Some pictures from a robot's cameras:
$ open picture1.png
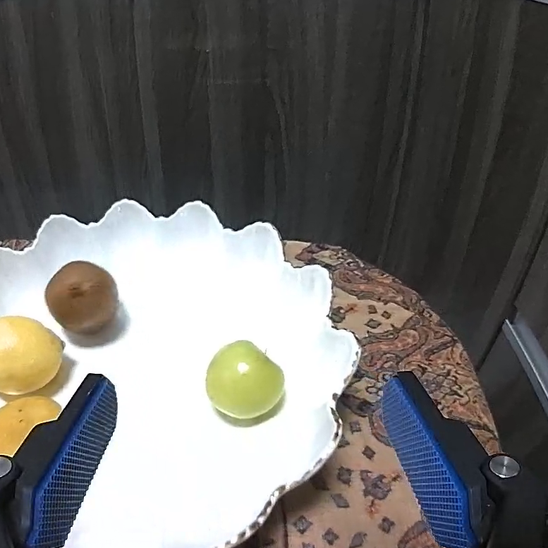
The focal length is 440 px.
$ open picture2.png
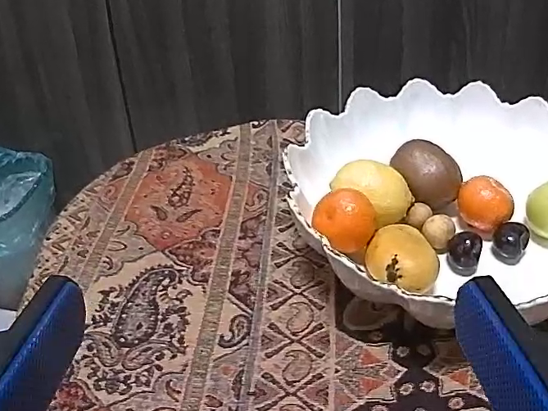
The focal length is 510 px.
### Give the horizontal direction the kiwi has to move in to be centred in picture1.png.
right

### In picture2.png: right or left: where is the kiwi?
right

